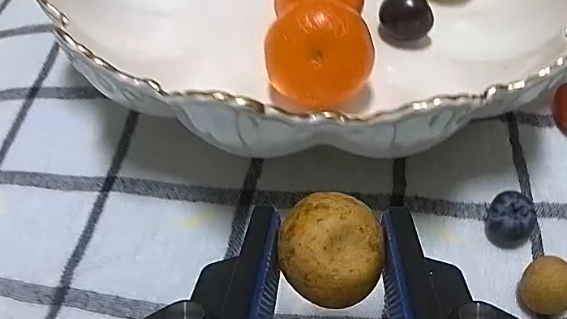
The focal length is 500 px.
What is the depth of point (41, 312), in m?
0.152
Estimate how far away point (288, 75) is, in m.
0.202
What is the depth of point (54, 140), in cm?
20.7
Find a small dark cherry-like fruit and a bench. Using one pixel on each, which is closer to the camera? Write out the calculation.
Small dark cherry-like fruit: pixel (405, 15), depth ≈ 24.2 cm
Bench: pixel (12, 274), depth ≈ 16.0 cm
Compare the depths: 16.0 < 24.2
Closer: bench
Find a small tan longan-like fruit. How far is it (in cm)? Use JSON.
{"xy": [549, 284], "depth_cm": 15.6}
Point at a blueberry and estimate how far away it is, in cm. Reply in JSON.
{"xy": [511, 217], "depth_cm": 18.1}
